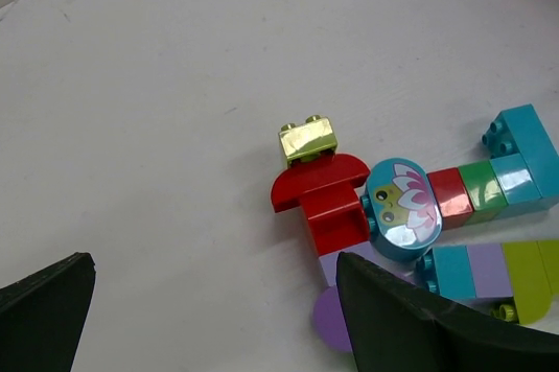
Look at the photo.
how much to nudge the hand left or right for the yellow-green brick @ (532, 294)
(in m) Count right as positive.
0.175

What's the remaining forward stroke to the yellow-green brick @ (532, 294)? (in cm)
2.6

